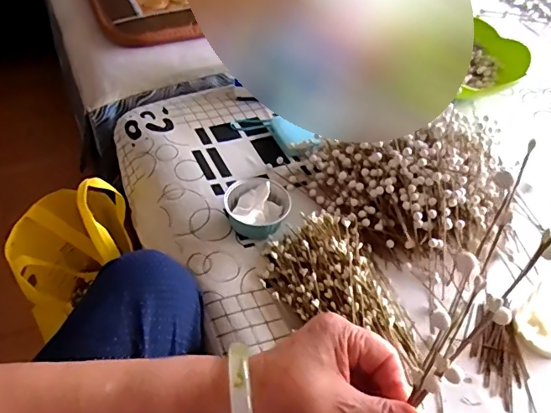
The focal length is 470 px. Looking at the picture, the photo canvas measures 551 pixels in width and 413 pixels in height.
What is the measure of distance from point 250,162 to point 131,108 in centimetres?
24.8

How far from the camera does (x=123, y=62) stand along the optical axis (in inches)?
31.50

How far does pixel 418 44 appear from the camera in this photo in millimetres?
1028

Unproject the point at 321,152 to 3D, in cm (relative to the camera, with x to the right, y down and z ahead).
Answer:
(6.7, -7.9, 68.9)

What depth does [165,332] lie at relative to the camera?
0.443 metres

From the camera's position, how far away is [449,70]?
0.991 m

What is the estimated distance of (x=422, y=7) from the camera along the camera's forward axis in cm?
108.9

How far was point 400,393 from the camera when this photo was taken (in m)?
0.290

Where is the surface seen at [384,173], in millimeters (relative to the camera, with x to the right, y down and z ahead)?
(137, -41, 599)

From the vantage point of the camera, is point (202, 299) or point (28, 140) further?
point (28, 140)

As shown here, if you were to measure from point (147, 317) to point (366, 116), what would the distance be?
0.589m

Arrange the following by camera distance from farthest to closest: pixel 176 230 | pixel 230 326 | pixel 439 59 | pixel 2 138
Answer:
pixel 2 138 > pixel 439 59 > pixel 176 230 > pixel 230 326

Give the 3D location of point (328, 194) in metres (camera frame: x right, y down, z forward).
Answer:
(0.069, -0.016, 0.626)

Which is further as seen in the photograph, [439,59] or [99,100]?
[439,59]

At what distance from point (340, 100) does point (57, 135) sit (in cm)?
89.1

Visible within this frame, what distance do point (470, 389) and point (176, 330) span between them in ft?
0.985

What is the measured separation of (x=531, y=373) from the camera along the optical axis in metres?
0.503

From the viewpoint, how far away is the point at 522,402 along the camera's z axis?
1.590ft

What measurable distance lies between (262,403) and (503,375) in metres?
0.341

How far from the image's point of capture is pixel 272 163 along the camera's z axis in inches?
26.45

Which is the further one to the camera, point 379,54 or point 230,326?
point 379,54

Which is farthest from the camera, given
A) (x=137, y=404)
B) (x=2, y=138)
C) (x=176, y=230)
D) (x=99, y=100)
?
(x=2, y=138)

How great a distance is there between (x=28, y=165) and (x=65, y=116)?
21.8cm
